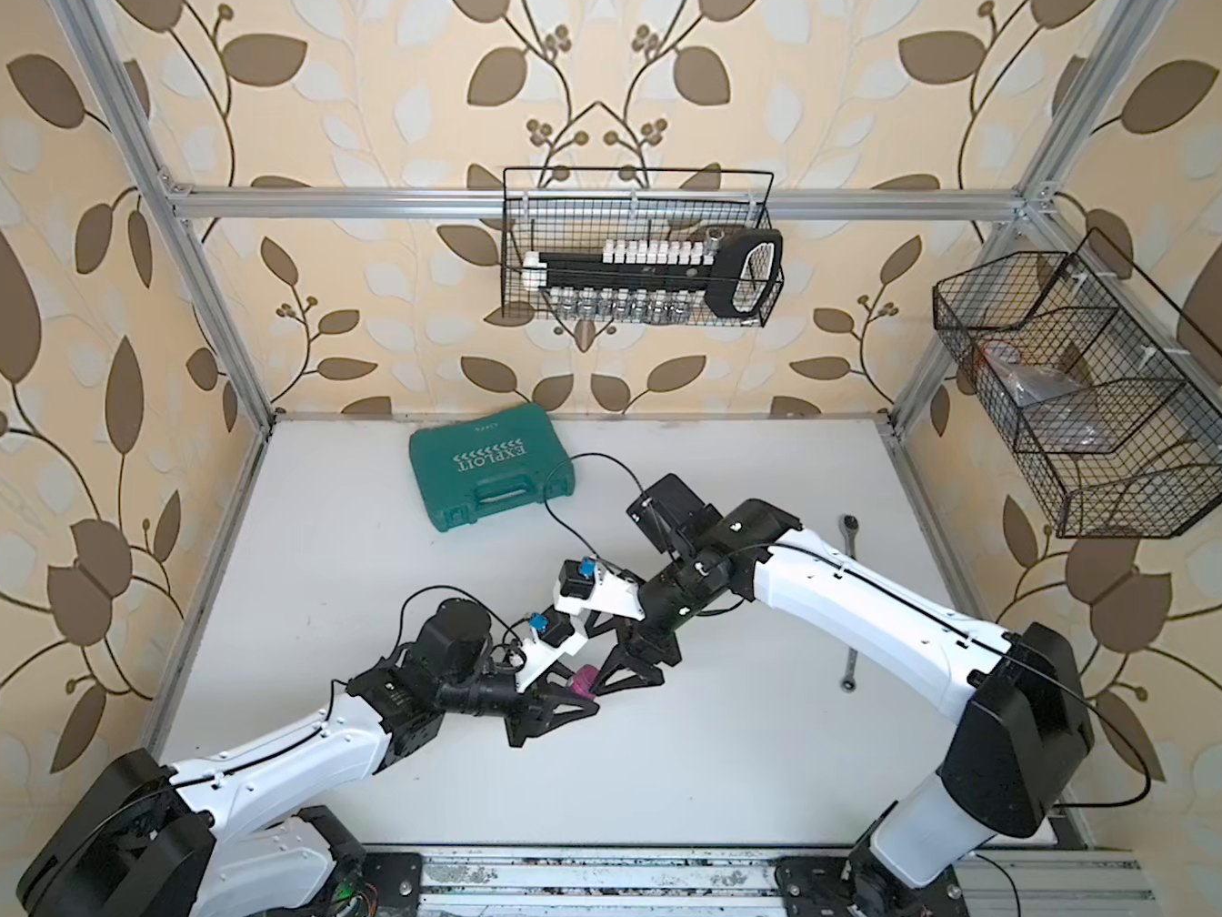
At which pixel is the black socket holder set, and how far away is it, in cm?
(629, 282), 88.2 cm
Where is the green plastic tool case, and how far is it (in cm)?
(482, 466), 109.6 cm
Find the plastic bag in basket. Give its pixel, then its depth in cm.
(1058, 410), 71.1 cm
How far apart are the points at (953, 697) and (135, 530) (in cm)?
94.4
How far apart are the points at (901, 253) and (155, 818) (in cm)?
113.9
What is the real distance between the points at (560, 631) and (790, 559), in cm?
23.7
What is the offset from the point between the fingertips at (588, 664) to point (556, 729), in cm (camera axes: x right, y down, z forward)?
-3.6, 6.4, -2.2
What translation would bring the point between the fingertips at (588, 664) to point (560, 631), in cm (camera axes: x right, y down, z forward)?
-3.4, -5.4, -7.9
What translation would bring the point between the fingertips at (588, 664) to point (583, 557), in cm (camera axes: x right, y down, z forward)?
-1.1, -12.9, -8.1
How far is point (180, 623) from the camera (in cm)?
102.2
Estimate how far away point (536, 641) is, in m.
0.676
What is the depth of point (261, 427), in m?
1.268
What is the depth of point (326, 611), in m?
0.983
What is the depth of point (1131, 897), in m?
0.757
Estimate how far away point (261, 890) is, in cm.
55.1
